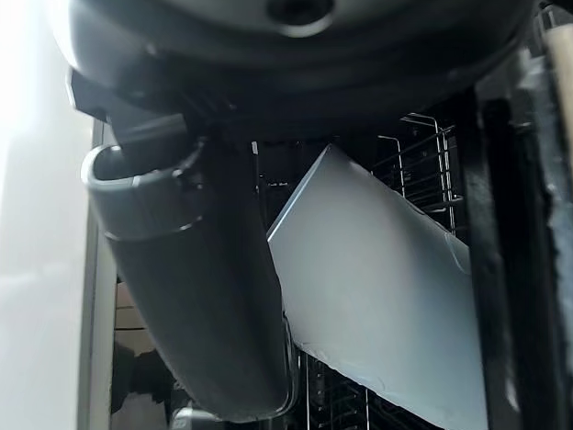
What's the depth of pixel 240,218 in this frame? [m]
0.064 meters
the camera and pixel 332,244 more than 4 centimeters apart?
yep
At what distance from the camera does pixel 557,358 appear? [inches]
2.9 inches
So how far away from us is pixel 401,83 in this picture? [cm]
5.3 centimeters
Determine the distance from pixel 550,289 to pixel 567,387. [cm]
2.8 centimeters
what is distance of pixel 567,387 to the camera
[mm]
71 millimeters
